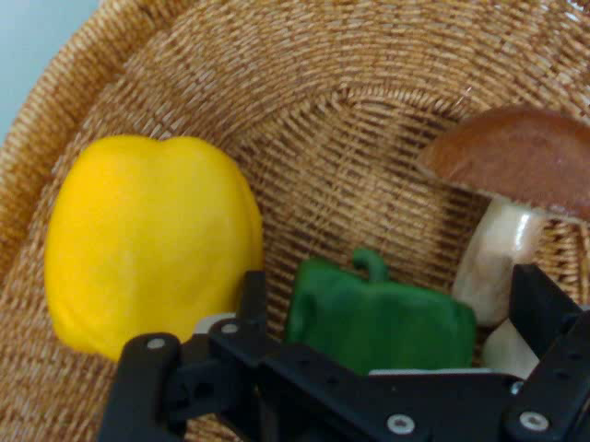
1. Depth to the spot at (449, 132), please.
About 20.0 centimetres
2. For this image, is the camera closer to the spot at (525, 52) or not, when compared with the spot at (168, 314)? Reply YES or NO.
NO
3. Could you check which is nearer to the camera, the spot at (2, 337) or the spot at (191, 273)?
The spot at (191, 273)
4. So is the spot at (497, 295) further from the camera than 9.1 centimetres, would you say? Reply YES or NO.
YES
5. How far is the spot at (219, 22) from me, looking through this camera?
About 22.3 centimetres
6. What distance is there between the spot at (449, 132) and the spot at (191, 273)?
About 10.3 centimetres
